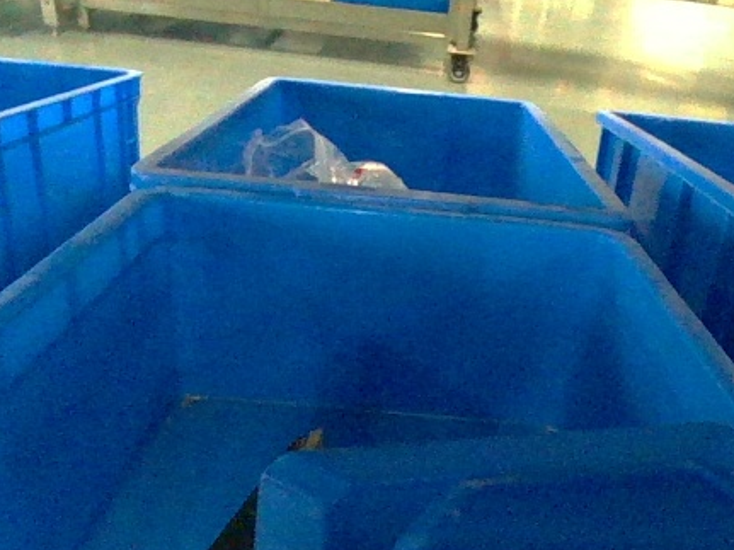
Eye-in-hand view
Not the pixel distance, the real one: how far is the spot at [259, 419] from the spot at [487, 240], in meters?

About 0.204 meters.

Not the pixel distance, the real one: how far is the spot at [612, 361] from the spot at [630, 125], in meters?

About 0.474 meters.

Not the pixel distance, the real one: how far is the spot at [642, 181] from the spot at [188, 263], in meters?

About 0.499 meters.

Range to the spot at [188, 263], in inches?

About 18.6 inches.

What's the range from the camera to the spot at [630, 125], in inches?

About 31.1 inches.

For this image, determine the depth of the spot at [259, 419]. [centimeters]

About 49.0 centimeters.

